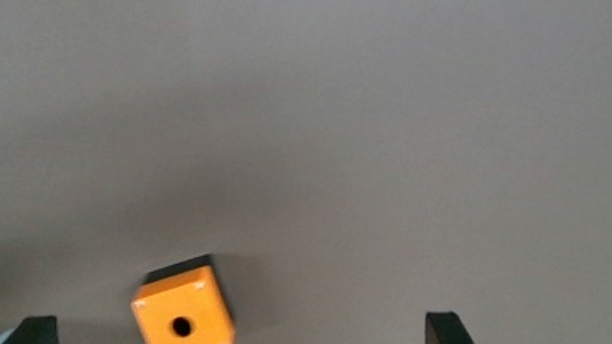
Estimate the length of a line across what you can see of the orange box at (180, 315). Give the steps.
Physical size ≈ 8.4 cm
Edge pixels: (139, 330), (224, 300)
Apparent size = √((224 - 139)² + (330 - 300)²) = 90 px
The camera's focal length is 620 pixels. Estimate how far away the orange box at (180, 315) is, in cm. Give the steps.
Depth = focal length × physical size / apparent size = 620 × 8.4 / 90 = 57.9 cm
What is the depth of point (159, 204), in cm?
62.8
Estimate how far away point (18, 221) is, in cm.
63.2
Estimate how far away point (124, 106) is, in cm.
61.2
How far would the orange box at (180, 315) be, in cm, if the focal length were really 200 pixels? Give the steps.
Depth = focal length × physical size / apparent size = 200 × 8.4 / 90 = 18.7 cm
